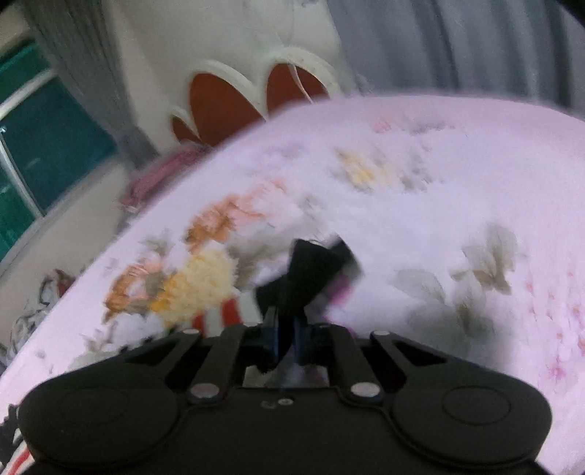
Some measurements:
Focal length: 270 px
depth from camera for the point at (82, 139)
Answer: Roughly 138.3 centimeters
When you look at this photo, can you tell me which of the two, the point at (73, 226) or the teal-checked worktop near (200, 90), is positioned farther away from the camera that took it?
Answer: Teal-checked worktop not found
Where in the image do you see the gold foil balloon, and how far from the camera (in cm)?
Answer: No gold foil balloon in this image
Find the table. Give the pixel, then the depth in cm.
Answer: Can't see any table
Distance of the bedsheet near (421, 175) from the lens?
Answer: Roughly 24.3 centimeters
